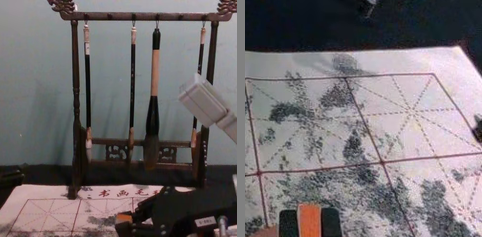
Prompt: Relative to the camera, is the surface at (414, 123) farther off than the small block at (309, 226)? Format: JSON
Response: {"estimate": true}

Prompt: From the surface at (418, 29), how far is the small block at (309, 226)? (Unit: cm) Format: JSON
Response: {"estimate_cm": 34}

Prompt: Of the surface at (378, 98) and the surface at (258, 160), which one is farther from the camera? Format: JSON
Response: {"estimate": "surface at (378, 98)"}

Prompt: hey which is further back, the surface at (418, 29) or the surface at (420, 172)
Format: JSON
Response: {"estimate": "surface at (418, 29)"}

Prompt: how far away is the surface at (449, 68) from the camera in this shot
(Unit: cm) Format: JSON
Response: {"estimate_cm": 42}

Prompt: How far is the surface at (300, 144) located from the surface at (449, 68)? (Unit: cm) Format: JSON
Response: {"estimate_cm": 20}

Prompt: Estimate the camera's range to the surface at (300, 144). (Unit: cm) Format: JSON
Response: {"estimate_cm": 30}

